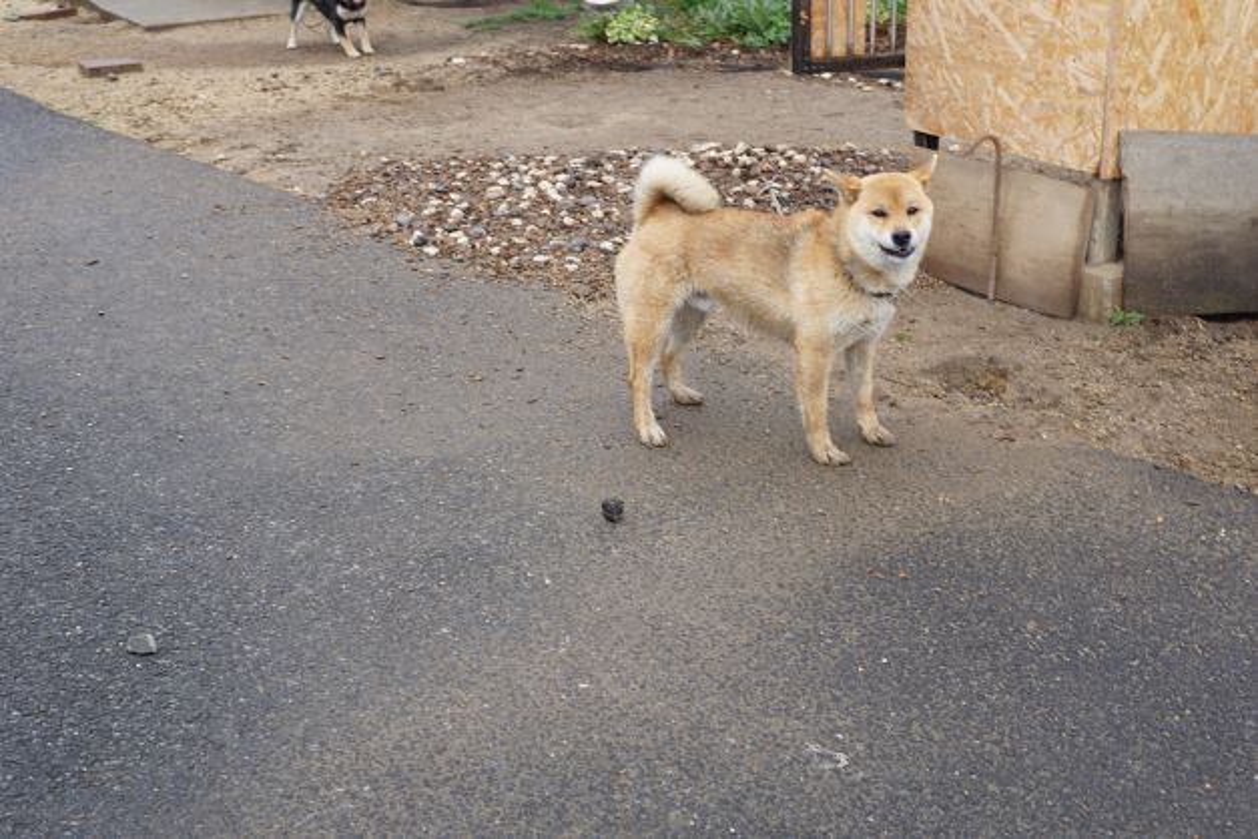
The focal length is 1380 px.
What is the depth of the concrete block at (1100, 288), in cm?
665.2
